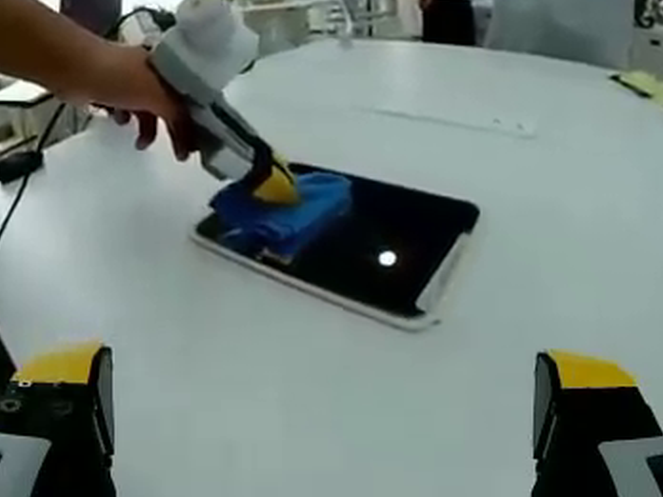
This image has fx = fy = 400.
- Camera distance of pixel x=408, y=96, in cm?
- I'd say 65.6 centimeters.
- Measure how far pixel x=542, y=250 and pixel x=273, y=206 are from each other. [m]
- I get 0.242 meters.
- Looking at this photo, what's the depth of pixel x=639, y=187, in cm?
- Depth: 36.7 centimeters.
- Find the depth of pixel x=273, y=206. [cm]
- About 36.0 centimeters from the camera.
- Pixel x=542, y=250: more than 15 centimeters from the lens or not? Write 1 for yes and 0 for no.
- 1
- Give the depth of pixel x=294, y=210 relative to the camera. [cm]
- The camera is 35.8 centimeters from pixel x=294, y=210.
